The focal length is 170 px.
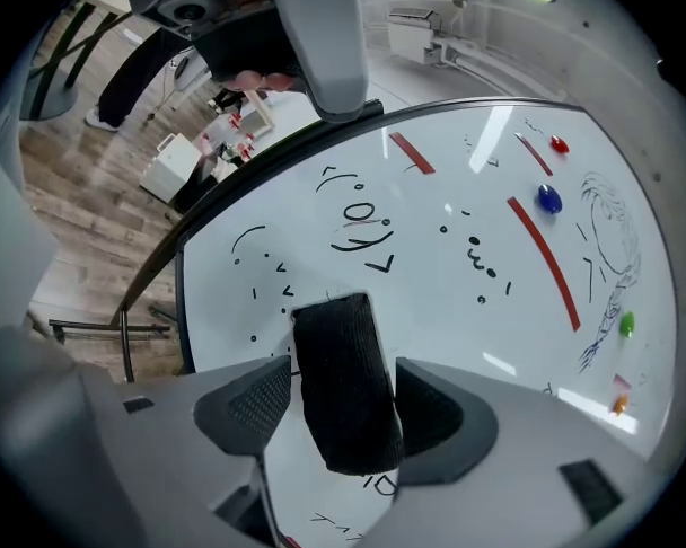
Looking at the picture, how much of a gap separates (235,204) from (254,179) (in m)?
0.04

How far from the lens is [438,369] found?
77 millimetres

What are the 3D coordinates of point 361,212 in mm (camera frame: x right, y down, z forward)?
(15, -50, 133)

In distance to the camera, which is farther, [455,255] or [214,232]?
[214,232]

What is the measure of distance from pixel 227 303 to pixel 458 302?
20.0 cm

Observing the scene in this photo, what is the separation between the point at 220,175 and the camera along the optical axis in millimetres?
839

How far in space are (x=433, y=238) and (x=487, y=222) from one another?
0.161 ft

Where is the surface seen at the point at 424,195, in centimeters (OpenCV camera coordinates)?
(6.6, -6.3, 12.3)

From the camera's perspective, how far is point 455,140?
12.5cm

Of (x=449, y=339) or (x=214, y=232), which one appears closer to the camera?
(x=449, y=339)

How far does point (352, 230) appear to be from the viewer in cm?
13.1

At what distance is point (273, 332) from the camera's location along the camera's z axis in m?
0.13

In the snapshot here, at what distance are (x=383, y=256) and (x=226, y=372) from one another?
0.12 m

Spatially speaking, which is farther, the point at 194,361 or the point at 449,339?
the point at 194,361

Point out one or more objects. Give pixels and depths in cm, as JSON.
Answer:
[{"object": "whiteboard", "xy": [462, 326], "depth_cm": 9.9}]

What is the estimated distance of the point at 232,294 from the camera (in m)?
0.15

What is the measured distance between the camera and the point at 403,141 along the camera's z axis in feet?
0.45

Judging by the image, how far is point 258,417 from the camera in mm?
65
